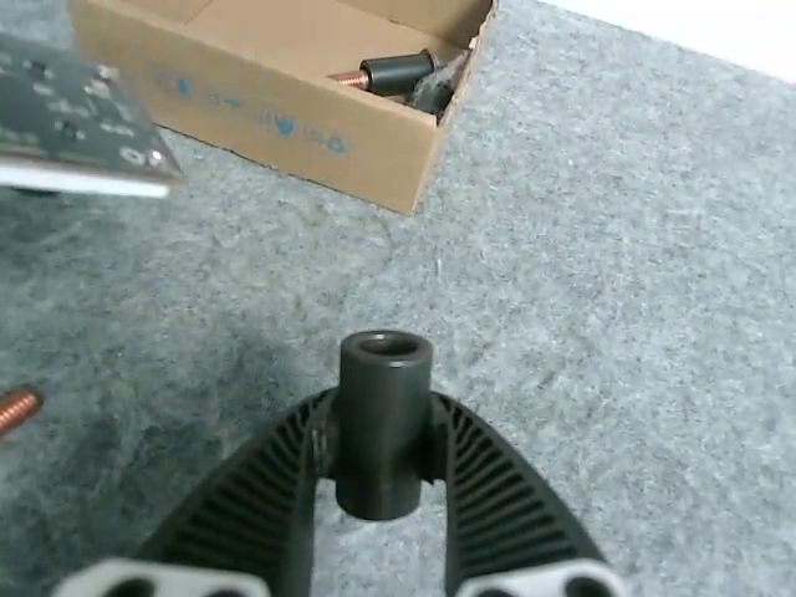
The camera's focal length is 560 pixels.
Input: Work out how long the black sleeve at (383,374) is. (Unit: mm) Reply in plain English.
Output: The actual length of the black sleeve at (383,374) is close to 40mm.
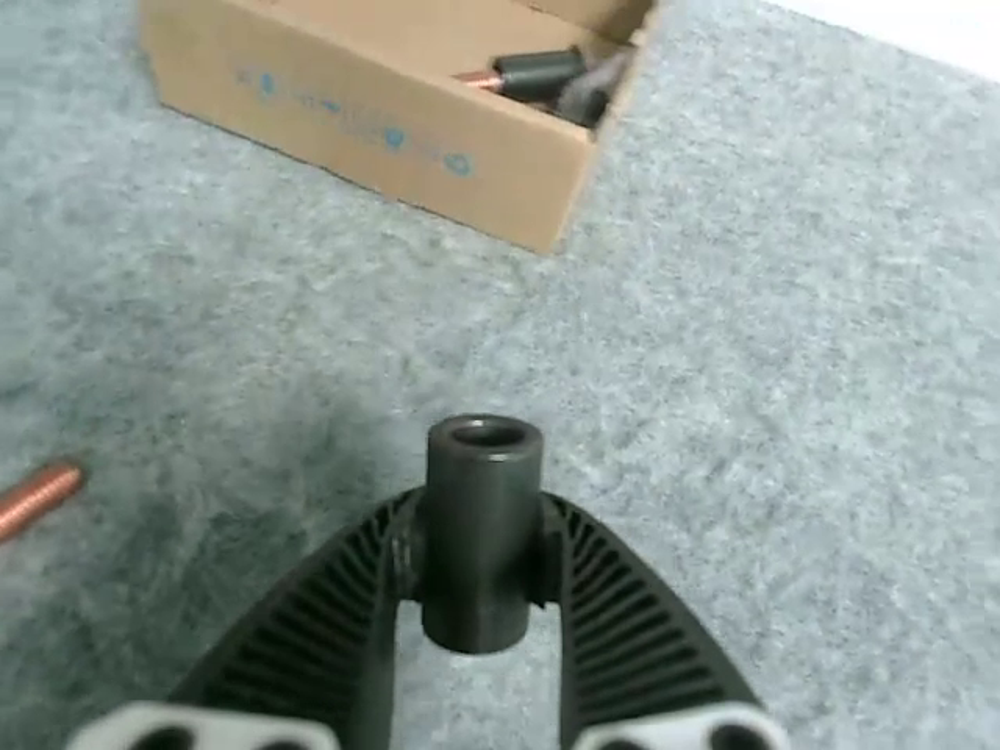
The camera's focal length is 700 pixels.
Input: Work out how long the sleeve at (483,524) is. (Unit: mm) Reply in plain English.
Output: The actual length of the sleeve at (483,524) is close to 39mm.
